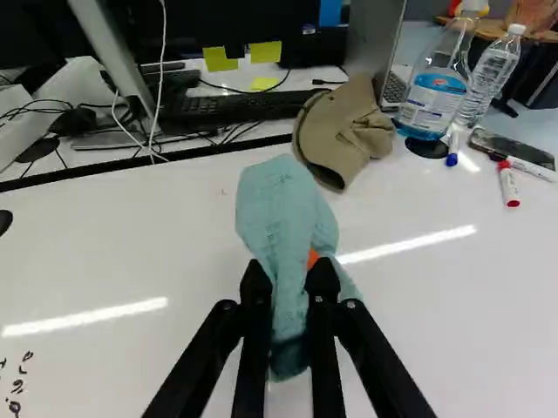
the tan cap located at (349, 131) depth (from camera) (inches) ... 16.0
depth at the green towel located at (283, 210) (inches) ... 5.0
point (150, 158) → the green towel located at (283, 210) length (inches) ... 16.6
